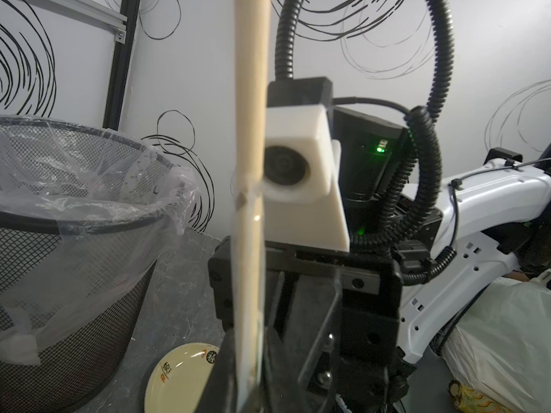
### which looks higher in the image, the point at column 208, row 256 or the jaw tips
the point at column 208, row 256

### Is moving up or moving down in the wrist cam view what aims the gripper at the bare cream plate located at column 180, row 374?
down

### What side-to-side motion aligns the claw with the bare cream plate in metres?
0.103 to the left

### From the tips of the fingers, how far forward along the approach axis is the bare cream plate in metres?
0.169

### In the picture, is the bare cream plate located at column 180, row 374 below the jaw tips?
yes

